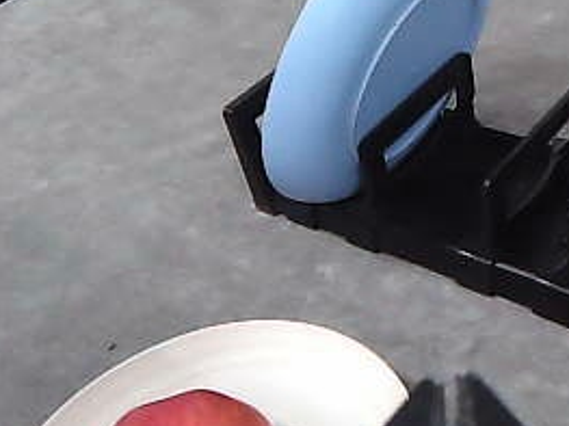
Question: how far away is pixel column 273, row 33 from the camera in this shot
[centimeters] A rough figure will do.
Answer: 82 centimeters

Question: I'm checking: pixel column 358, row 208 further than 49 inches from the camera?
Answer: no

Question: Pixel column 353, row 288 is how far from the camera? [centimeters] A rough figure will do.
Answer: 56 centimeters

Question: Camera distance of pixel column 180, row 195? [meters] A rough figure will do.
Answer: 0.67 meters

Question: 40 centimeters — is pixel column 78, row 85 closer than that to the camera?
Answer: no

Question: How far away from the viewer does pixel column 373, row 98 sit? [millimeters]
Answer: 515 millimeters

